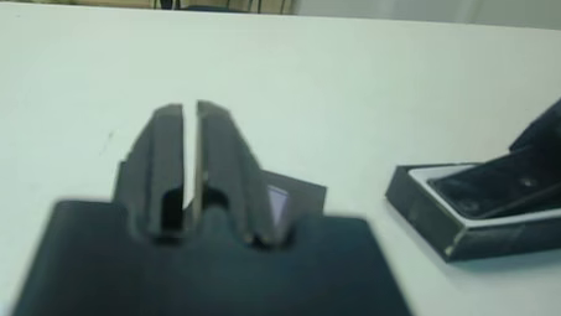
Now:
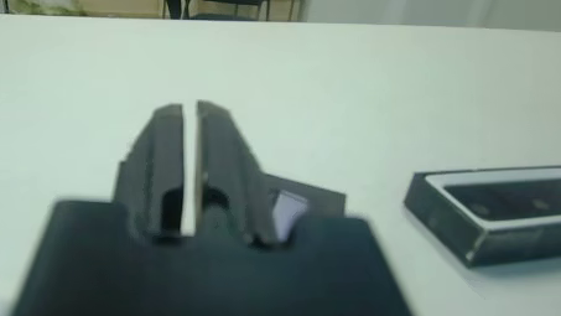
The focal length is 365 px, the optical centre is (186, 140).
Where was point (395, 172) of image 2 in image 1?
[378, 166]
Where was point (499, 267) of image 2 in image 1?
[478, 261]
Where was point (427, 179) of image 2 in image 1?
[411, 173]
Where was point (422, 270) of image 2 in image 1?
[402, 264]
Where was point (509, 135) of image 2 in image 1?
[492, 130]
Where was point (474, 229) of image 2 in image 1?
[455, 225]
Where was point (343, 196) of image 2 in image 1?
[324, 189]
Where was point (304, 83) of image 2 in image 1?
[291, 76]
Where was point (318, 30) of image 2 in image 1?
[308, 23]
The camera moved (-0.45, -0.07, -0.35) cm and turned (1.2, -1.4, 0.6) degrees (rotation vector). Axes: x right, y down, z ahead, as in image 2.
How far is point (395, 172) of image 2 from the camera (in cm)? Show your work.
Same point in image 1: (378, 166)
Lens distortion: small
With the camera's turn undone = (378, 166) rotated by (-1.2, 1.4, -0.6) degrees = (390, 172)
Parallax in x = 390 - 395 = -5 px, too small to triangulate
Depth ≈ 22.7 cm
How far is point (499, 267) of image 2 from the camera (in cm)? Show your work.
Same point in image 1: (478, 261)
Lens distortion: small
With the camera's turn undone = (478, 261) rotated by (-1.2, 1.4, -0.6) degrees = (496, 269)
Parallax in x = 496 - 499 = -3 px, too small to triangulate
Depth ≈ 16.0 cm
